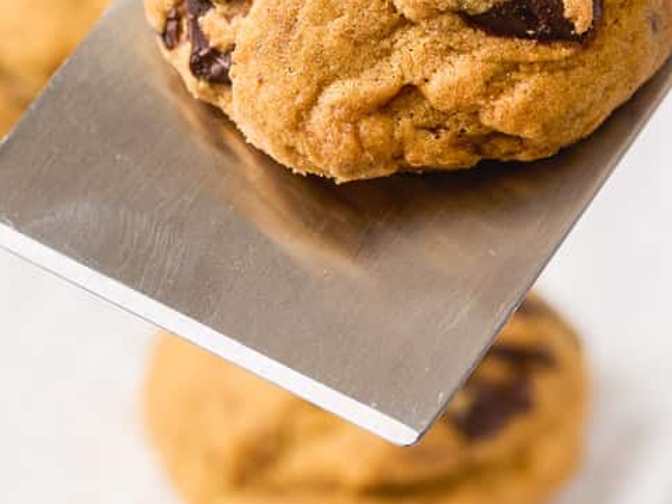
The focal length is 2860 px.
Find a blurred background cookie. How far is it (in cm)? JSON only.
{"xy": [362, 475], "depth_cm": 39.1}
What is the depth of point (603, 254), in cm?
43.4
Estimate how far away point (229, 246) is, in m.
0.306
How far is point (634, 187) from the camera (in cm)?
44.1
